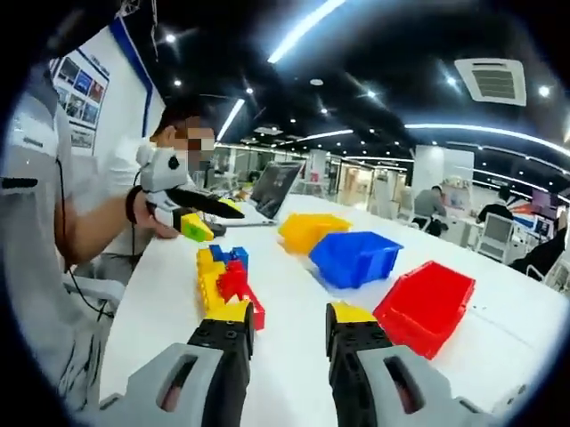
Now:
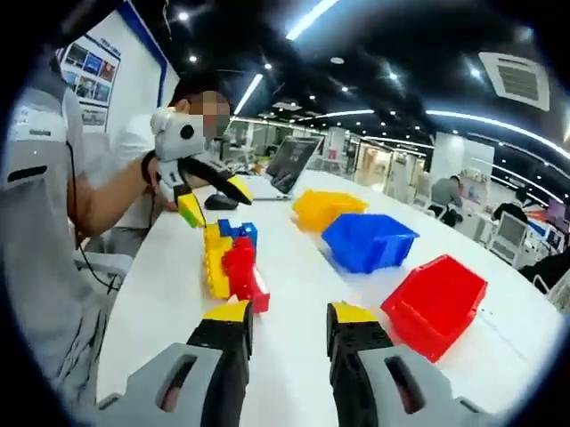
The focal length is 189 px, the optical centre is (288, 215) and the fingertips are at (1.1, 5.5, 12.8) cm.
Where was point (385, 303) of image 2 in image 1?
[375, 311]
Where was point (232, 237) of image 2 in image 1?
[224, 261]
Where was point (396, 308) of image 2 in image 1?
[386, 315]
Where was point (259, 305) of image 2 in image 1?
[256, 322]
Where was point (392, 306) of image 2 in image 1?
[382, 314]
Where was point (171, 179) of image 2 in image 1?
[166, 205]
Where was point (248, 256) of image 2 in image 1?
[241, 278]
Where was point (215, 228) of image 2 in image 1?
[207, 253]
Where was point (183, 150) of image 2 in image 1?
[170, 181]
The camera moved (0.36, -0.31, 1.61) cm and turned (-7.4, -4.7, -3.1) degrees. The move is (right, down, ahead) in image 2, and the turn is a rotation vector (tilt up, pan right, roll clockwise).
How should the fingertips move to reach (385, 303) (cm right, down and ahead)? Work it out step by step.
In image 1: (375, 311)
Lens distortion: too large to triangulate
Depth by eye ≈ 20.5 cm
Right of the camera ≈ 12.8 cm
Down from the camera ≈ 11.7 cm
Offset = (right, down, depth) - fingertips = (12.8, 11.7, 20.5) - (1.1, 5.5, 12.8) = (11.7, 6.2, 7.7) cm
Is that point where the fingertips would close? no
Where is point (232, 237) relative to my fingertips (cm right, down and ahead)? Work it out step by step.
In image 1: (224, 261)
Lens distortion: small
Without the rotation = (224, 261) rotated by (7.4, 4.7, 3.1) degrees = (240, 232)
Parallax in x = 240 - 232 = 8 px, too small to triangulate
Depth by eye ≈ 27.7 cm
Right of the camera ≈ -8.5 cm
Down from the camera ≈ 3.3 cm
Offset = (right, down, depth) - fingertips = (-8.5, 3.3, 27.7) - (1.1, 5.5, 12.8) = (-9.6, -2.2, 14.9) cm
Is that point where the fingertips would close? no
